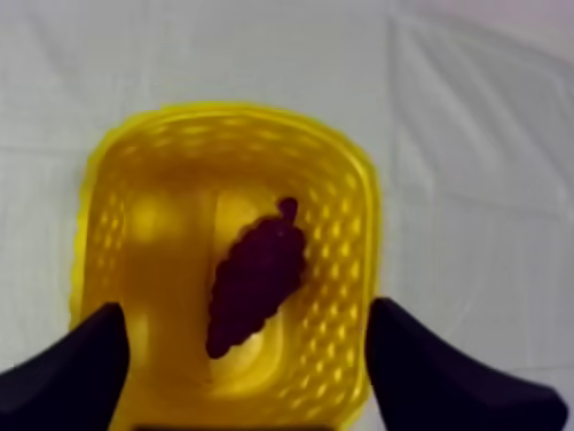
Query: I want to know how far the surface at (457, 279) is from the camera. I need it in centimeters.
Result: 39.2 centimeters
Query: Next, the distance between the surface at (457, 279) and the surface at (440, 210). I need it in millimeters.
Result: 66 millimeters
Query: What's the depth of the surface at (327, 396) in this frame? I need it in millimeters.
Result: 273 millimeters
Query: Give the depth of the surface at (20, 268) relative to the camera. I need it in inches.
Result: 12.0 inches
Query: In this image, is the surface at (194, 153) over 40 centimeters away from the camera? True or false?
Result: false
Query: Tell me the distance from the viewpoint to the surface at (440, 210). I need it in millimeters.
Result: 394 millimeters
